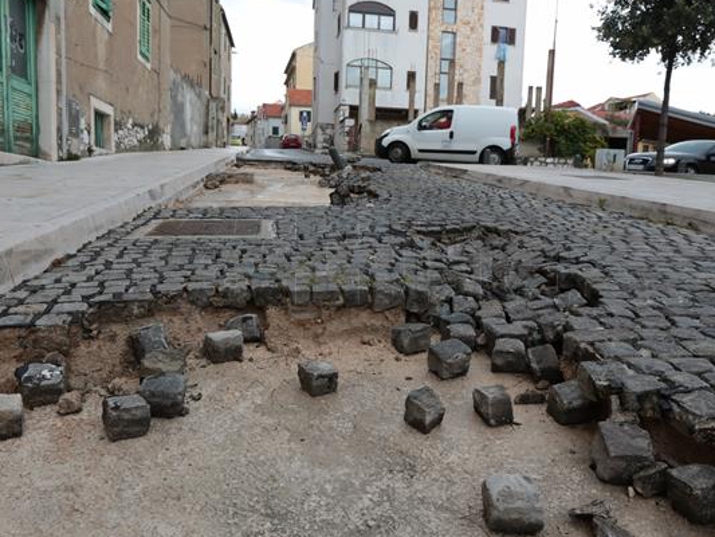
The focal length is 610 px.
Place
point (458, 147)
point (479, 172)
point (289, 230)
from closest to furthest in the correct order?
point (289, 230) < point (479, 172) < point (458, 147)

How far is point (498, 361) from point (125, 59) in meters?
14.5

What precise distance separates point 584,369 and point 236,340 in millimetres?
1368

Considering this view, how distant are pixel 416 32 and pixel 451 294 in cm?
3671

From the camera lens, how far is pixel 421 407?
2137 mm

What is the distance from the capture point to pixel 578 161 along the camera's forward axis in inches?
948

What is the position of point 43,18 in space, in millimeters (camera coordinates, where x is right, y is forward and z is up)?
(-5121, 9916, 4084)

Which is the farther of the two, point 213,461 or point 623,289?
point 623,289

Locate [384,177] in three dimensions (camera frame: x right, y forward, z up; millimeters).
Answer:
(467, 10664, 1580)

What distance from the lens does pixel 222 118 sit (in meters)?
36.4

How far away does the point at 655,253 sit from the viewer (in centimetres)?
424

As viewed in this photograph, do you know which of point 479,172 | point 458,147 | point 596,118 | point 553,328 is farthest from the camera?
point 596,118

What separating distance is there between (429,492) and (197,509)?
670 millimetres

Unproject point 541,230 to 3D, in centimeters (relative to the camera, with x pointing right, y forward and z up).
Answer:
(153, 512, 32)

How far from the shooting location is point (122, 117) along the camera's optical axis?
1458 centimetres

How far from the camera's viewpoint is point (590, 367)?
222 centimetres

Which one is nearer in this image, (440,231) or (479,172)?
(440,231)

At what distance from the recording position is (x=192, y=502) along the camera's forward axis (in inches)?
68.5

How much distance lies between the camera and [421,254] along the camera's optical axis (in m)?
3.97

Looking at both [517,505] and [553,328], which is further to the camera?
[553,328]

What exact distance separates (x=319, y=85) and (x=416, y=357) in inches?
1542

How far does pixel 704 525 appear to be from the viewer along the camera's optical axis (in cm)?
165

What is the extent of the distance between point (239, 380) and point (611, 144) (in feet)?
124
